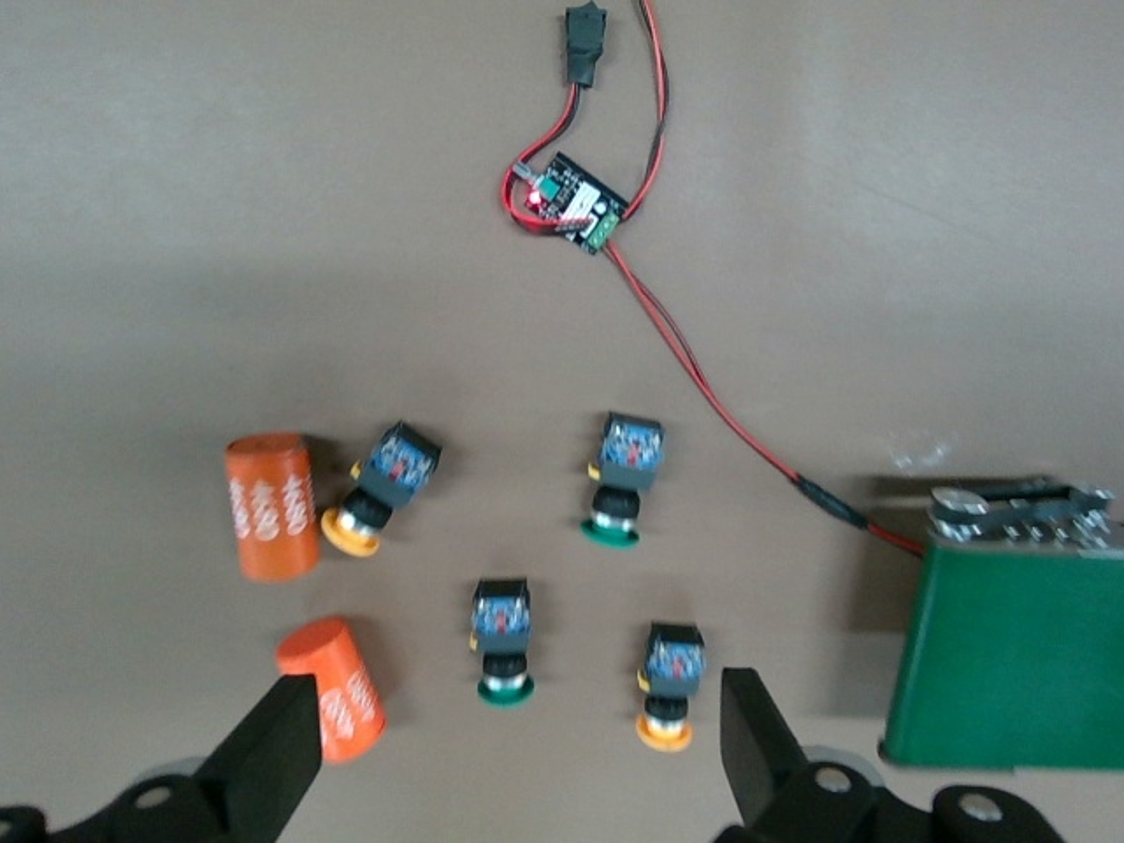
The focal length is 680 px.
**Question:** Quick one: is the small circuit board under 58 millimetres wide?
a: No b: Yes
**Answer:** b

**Question:** Along its longest axis, how long is the orange cylinder at column 267, row 464?
a: 157 millimetres b: 27 millimetres c: 49 millimetres d: 88 millimetres
**Answer:** d

**Question:** Estimate the actual length of the small circuit board.
a: 50 millimetres b: 26 millimetres
**Answer:** a

**Question:** What depth does the camera see the small circuit board at?
a: 373 millimetres b: 107 millimetres c: 200 millimetres
**Answer:** a

